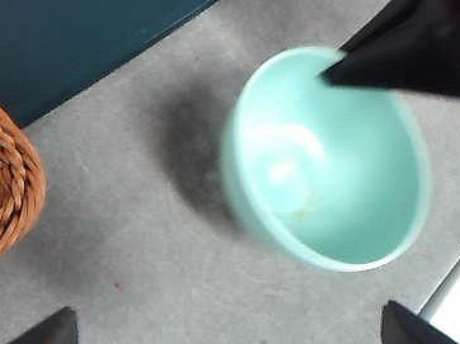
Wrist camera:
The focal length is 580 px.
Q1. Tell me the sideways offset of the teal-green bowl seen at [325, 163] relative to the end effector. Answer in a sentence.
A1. Measured sideways from the fingers, the position of the teal-green bowl is 58 mm right.

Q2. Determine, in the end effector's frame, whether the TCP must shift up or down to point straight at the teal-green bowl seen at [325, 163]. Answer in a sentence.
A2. In gripper coordinates, the vertical direction toward the teal-green bowl seen at [325, 163] is down.

